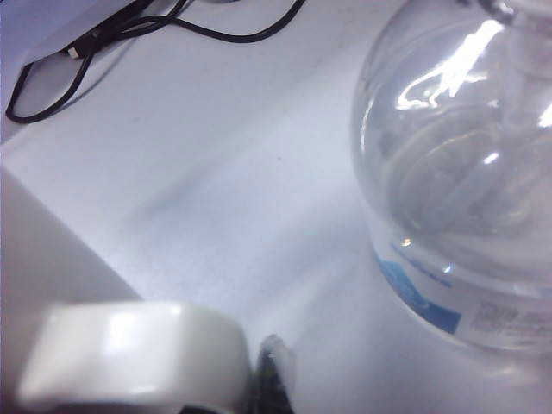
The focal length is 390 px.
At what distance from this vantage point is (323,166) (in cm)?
18.3

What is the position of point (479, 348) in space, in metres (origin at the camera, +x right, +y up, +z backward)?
(0.065, -0.047, -0.129)

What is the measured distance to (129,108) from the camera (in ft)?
0.816

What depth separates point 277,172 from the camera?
0.190 meters

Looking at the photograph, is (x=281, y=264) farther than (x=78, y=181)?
No

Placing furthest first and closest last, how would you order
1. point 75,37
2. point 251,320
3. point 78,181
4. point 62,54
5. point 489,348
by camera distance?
point 62,54, point 75,37, point 78,181, point 251,320, point 489,348

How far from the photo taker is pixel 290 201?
0.590ft

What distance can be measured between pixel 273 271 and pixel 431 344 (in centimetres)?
6.6

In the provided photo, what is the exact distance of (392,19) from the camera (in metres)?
0.217

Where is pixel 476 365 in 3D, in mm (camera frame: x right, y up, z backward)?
(64, -52, -128)

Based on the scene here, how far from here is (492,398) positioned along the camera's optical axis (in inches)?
4.84

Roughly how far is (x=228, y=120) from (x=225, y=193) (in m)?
0.048

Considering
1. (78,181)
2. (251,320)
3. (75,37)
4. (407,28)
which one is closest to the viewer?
(251,320)

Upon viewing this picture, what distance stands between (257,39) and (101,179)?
0.125 m

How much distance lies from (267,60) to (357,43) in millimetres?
52

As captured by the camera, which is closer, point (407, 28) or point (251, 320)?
point (251, 320)

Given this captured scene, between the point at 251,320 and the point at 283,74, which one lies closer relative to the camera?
the point at 251,320

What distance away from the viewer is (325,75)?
0.212m

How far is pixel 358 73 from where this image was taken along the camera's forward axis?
8.06 inches

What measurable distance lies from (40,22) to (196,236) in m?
0.200

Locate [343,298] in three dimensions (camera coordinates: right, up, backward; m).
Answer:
(0.024, -0.036, -0.151)

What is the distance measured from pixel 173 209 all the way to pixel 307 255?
0.250 feet

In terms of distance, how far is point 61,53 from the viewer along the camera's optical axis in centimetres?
30.5
